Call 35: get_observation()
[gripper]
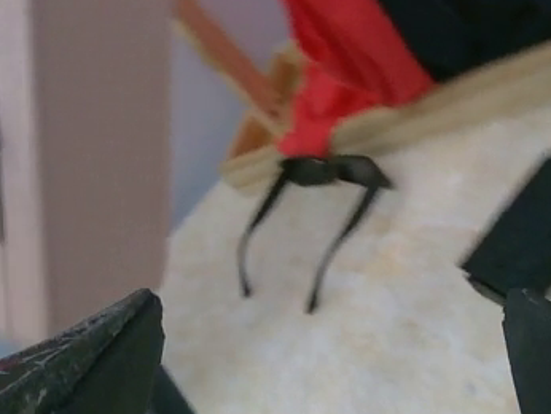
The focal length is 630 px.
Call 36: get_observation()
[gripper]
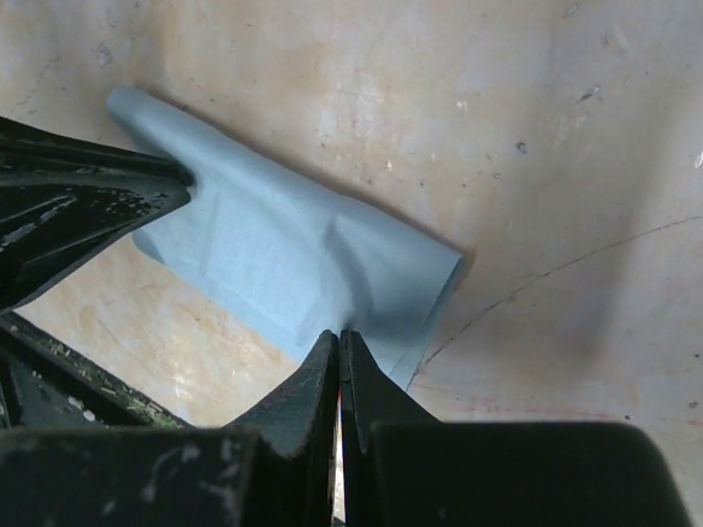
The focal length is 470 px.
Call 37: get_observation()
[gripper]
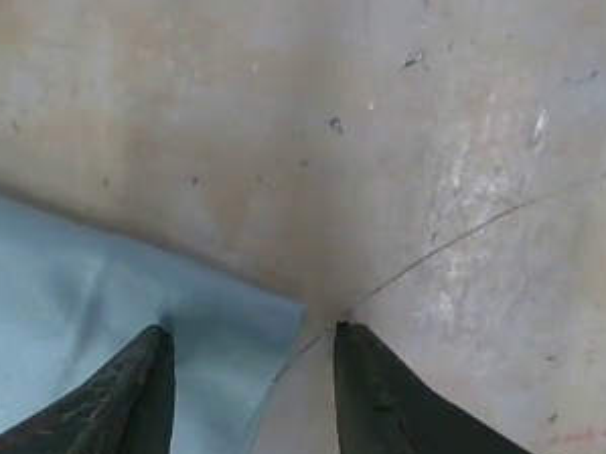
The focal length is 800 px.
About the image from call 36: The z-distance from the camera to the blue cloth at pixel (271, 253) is sixteen centimetres.
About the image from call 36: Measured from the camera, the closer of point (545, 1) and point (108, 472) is point (108, 472).
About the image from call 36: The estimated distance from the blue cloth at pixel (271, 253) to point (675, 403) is twelve centimetres.
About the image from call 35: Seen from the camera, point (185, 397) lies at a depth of sixty-one centimetres.
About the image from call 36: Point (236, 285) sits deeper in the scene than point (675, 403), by seven centimetres.
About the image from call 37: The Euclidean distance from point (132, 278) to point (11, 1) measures five centimetres.
